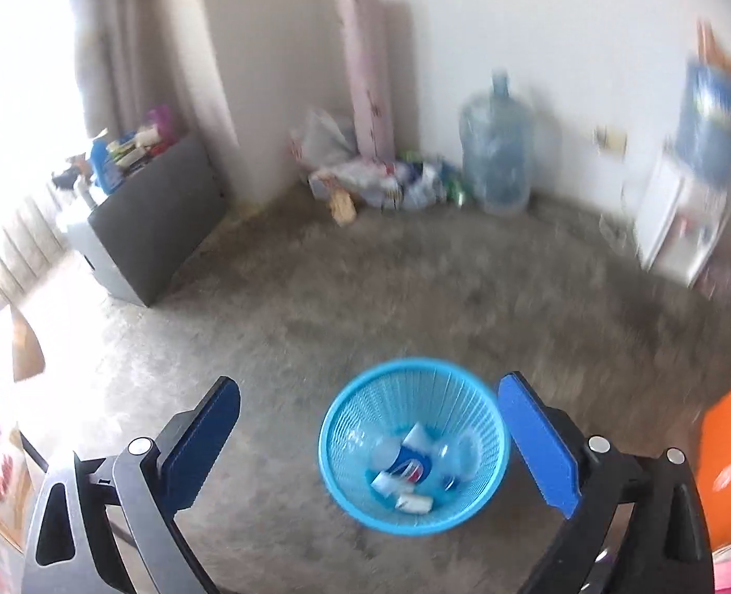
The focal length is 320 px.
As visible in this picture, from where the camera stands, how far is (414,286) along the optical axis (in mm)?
838

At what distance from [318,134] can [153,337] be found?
3.215 feet

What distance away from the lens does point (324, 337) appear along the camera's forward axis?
2.488ft

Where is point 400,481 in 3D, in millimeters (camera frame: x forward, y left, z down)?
(428, -53, 281)

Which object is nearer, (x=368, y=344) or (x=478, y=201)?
(x=368, y=344)

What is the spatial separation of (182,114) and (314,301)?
997 mm

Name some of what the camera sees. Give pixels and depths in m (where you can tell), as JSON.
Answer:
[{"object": "big water jug", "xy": [494, 153]}, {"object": "water dispenser", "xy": [689, 207]}, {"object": "pink roll", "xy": [364, 75], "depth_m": 0.993}, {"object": "blue mesh trash basket", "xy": [413, 443]}, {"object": "dark cabinet", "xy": [145, 215], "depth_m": 0.861}]

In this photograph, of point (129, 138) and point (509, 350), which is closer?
point (509, 350)

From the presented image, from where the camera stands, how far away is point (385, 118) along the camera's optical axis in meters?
1.14

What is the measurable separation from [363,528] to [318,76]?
1.58 m

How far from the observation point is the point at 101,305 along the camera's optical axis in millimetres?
967

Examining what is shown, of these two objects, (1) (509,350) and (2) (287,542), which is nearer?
(2) (287,542)

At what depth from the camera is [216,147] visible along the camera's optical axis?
1099mm

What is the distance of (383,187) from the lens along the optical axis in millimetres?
1069

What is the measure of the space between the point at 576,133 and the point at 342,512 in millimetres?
1318

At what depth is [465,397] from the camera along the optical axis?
1.394 feet

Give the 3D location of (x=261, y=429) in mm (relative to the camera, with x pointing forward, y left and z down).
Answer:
(611, 219, 280)

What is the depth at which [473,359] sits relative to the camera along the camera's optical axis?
66.7cm
